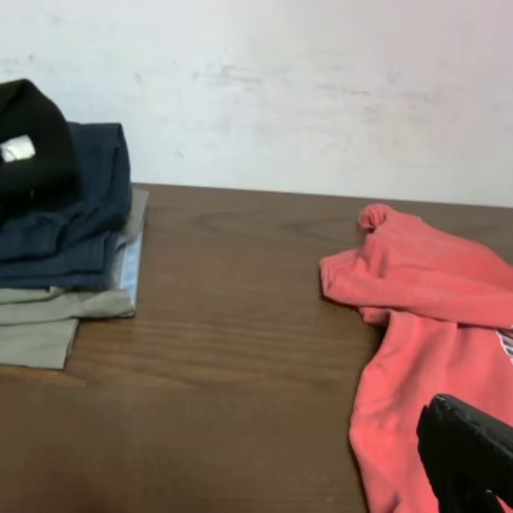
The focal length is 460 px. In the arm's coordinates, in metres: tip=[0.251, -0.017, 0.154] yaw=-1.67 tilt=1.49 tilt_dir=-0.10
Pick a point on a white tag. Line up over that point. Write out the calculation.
White tag: pixel (17, 150)
Where the gripper would land: below the picture
Gap right in the picture ≈ -0.163 m
Gap up in the picture ≈ 0.344 m
Picture right, in the arm's axes = (cos(yaw), sin(yaw)) = (cos(-1.67), sin(-1.67)) = (-0.099, -0.995)
Picture up, in the arm's axes = (-sin(yaw), cos(yaw)) = (0.995, -0.099)
Move = gap right × picture right + gap up × picture up = -0.163 × (-0.099, -0.995) + 0.344 × (0.995, -0.099) = (0.358, 0.128) m
New position = tip + move = (0.251, -0.017) + (0.358, 0.128) = (0.609, 0.111) m
Length of the move = √(0.358² + 0.128²) = 0.380 m
Lined up to begin with (within 0.02 m)? 0.380 ≥ 0.02, so no
